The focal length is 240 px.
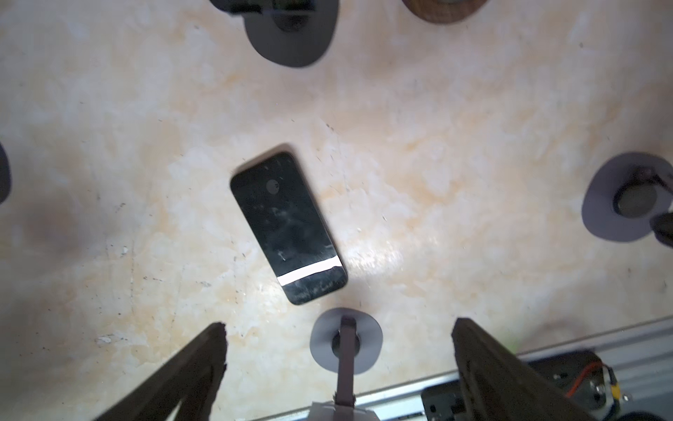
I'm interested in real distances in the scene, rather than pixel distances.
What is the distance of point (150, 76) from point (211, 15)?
79mm

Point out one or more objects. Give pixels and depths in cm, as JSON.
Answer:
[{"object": "table", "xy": [437, 127], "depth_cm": 22.4}, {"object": "grey phone stand", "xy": [346, 340], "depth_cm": 24.7}]

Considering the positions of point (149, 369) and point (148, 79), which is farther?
point (149, 369)

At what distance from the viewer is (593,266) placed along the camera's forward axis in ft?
0.807

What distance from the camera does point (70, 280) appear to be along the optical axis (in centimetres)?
27.0

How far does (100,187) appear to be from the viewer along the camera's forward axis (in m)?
0.246

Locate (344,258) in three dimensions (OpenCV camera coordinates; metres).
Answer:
(0.003, 0.053, 0.255)

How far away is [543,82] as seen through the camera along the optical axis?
213 mm

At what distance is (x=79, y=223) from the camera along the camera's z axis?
0.838 ft

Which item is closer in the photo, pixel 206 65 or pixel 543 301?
pixel 206 65

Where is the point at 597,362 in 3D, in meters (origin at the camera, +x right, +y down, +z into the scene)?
(0.289, 0.166, 0.266)

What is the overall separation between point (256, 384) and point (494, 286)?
301mm

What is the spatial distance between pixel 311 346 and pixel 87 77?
344 mm

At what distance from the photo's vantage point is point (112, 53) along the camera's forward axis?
21.9cm

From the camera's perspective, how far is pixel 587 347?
264 millimetres

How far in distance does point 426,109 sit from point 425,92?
0.048ft

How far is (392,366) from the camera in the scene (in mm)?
280

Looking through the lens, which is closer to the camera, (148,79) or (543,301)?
(148,79)
